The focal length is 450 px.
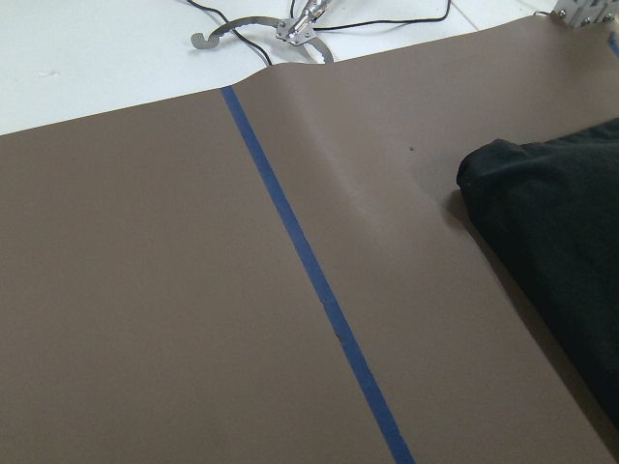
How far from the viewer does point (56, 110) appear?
490mm

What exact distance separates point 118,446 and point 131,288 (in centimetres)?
9.2

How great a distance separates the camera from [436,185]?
13.85 inches

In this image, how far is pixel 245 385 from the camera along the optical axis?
0.854ft

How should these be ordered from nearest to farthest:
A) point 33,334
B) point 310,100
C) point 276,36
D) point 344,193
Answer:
point 33,334
point 344,193
point 310,100
point 276,36

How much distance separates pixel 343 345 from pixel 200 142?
191mm

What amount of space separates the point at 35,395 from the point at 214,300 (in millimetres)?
110

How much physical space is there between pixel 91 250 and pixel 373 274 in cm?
18.8

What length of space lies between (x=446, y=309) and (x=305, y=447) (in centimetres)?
12.4

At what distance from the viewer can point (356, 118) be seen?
38.0cm

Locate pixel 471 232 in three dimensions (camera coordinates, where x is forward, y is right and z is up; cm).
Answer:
(33.2, 11.9, 0.2)

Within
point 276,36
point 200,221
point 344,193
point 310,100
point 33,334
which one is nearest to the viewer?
point 33,334

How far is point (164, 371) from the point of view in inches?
10.25

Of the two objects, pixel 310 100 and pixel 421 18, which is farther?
pixel 421 18

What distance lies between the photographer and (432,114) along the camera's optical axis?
1.284ft

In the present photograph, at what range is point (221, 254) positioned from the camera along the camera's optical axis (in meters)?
0.302

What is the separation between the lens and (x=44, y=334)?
265mm

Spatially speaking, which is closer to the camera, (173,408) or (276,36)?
(173,408)

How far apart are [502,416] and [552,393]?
1.45 inches

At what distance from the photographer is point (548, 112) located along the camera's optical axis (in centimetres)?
40.6

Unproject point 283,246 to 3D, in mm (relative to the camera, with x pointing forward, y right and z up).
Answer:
(309, -18, -8)

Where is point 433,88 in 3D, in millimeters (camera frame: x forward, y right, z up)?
(408, 112, 133)

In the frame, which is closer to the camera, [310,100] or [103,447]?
[103,447]
